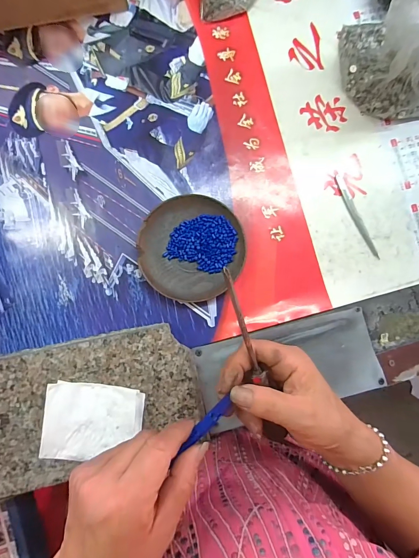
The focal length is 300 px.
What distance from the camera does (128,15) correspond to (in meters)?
0.36

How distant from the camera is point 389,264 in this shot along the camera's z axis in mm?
355

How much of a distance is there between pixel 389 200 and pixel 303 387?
25.6 cm

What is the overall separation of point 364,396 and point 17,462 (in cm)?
113.5

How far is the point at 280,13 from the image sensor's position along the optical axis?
36.5cm

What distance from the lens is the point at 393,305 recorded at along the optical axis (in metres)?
0.35

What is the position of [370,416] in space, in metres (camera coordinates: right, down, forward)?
(0.585, 0.500, 1.105)

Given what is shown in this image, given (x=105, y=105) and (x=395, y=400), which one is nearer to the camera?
(x=105, y=105)

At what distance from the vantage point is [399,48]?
296mm

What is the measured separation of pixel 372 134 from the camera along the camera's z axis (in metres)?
0.36

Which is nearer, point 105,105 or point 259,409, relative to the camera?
point 259,409

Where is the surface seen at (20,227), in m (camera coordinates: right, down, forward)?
(-0.212, -0.058, 0.342)

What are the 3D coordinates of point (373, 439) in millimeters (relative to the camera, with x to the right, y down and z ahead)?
(140, 137, 260)

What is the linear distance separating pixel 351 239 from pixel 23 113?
40.4cm

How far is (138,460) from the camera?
0.647 feet

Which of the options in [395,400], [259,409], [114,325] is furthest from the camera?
[395,400]

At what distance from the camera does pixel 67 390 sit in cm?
30.5

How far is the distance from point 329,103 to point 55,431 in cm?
47.1

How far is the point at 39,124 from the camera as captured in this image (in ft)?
1.14

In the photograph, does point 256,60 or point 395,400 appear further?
point 395,400

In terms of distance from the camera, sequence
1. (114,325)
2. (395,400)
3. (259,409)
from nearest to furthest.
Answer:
(259,409) < (114,325) < (395,400)

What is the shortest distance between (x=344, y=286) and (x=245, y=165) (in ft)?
0.59

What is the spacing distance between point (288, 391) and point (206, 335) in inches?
4.73
